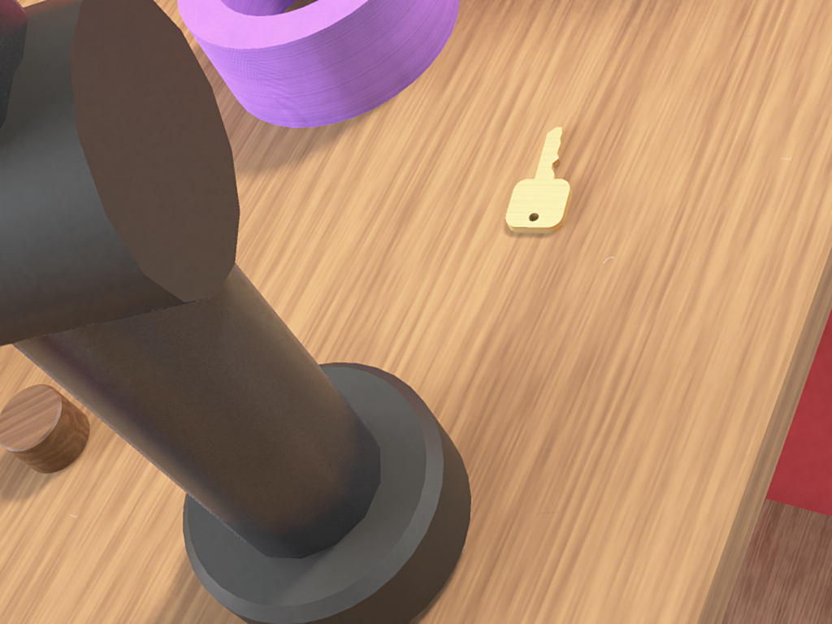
How much distance separates the camera from point [578, 83]? Round it.
=> approximately 48 cm
How far is the cylinder located at [43, 429] from where the picture was taken? Round it.
=> approximately 45 cm
So how far away from us is the key located at [541, 194] in this picture? Round it.
=> approximately 45 cm
how far between point [155, 451] and the key located at [541, 194]
Round it.
=> approximately 19 cm
How much distance lies between point [683, 9] and the cylinder located at [43, 429], point to point? Round it.
=> approximately 29 cm
